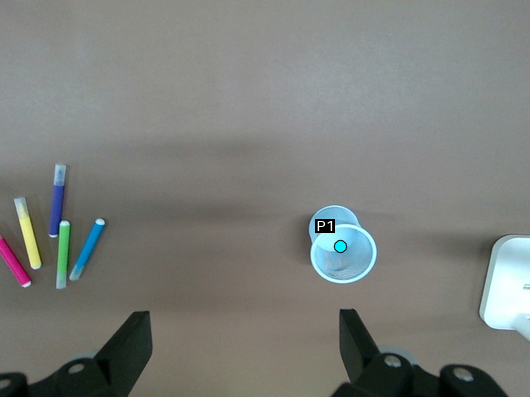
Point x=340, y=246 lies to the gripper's right.
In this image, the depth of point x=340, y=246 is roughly 53.3 cm.
